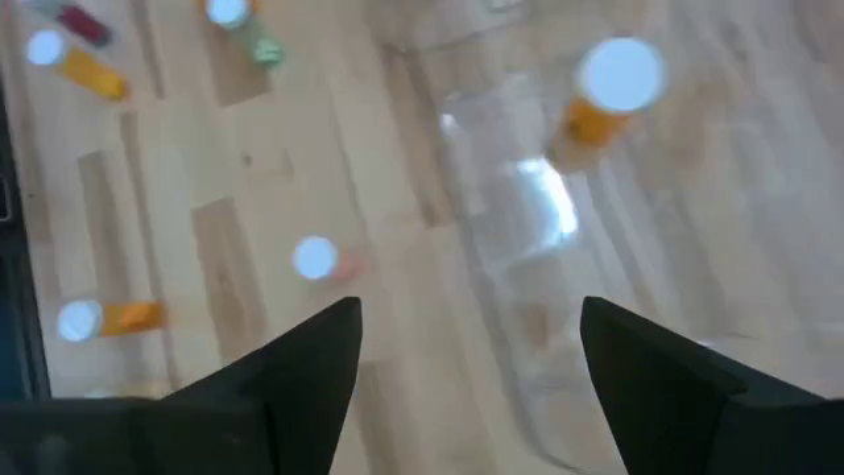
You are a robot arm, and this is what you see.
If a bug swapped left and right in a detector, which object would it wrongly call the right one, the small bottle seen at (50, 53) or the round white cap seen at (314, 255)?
The small bottle
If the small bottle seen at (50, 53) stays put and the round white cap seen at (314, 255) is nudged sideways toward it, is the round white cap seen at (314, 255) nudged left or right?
Left
